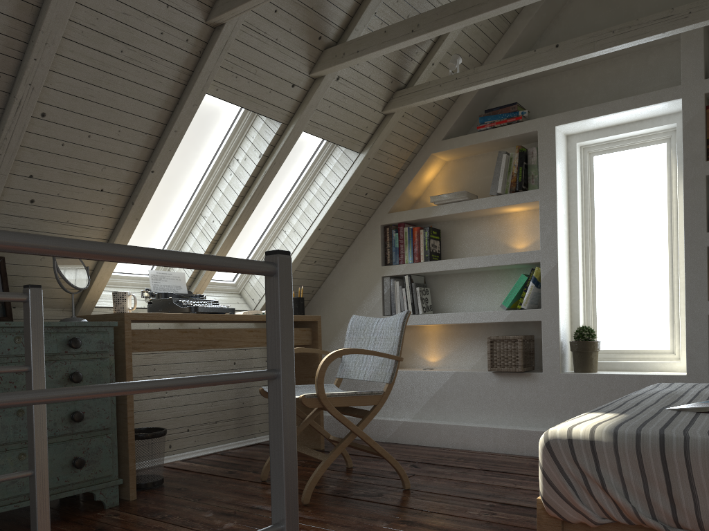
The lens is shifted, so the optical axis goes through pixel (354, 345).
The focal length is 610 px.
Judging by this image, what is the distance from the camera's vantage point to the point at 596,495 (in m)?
1.36

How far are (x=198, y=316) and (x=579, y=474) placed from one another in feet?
6.62

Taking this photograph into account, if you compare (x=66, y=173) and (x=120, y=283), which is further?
(x=120, y=283)

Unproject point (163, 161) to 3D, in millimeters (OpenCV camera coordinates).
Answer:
(-813, -781, 2594)

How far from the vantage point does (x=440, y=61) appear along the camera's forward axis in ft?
10.4

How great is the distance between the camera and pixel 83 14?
6.61 ft

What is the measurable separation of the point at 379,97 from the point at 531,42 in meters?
1.02

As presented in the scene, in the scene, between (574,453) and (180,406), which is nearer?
(574,453)

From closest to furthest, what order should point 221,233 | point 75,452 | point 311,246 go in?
point 75,452
point 221,233
point 311,246

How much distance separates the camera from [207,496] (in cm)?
264

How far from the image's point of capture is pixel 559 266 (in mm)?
3285

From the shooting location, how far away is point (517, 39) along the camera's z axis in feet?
11.1

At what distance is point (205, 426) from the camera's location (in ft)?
11.9

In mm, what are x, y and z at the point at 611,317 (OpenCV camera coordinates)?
(1459, -156, 3453)

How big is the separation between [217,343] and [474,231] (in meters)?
1.74

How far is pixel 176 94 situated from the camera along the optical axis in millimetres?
2440

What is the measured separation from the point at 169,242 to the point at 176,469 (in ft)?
4.01

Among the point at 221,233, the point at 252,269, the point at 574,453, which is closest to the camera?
the point at 252,269

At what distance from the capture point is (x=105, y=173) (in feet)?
8.26

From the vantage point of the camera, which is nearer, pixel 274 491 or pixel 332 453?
pixel 274 491

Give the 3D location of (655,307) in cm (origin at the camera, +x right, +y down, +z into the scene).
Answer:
(164, -20, 332)

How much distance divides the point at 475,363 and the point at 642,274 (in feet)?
3.50

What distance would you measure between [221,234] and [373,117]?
1021 millimetres
